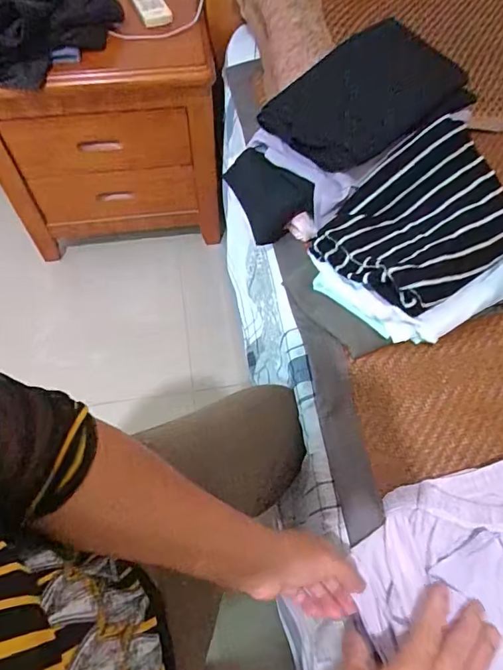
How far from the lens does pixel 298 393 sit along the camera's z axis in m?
0.584

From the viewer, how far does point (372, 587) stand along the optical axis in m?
0.443

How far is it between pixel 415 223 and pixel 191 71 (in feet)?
1.747

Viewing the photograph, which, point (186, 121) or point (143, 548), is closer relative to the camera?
point (143, 548)

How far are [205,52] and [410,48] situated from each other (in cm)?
40.0

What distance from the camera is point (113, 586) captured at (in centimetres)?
36.6

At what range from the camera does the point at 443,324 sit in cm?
53.3

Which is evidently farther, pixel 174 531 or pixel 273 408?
pixel 273 408

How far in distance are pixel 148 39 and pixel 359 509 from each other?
34.21 inches

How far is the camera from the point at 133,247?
127.9 cm

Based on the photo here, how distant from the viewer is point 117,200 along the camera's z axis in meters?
1.096

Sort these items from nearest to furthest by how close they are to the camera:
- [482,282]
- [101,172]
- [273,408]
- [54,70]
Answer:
1. [482,282]
2. [273,408]
3. [54,70]
4. [101,172]

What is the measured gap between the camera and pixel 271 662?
0.824 m

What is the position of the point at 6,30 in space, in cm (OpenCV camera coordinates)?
(-40.2, -50.1, 76.7)

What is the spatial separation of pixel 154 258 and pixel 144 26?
0.561 meters

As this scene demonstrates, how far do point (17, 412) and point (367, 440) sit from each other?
38.9 centimetres

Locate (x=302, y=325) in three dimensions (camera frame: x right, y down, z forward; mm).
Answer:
(66, -13, 610)

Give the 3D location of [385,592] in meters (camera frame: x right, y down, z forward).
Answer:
(0.126, 0.240, 0.436)

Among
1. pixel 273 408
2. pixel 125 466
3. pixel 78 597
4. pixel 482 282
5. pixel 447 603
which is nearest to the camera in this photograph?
pixel 78 597

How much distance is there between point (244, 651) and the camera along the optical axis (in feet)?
2.760

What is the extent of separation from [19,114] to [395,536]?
36.68 inches

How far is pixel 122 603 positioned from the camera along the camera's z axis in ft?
1.178

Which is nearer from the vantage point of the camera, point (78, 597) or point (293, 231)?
point (78, 597)
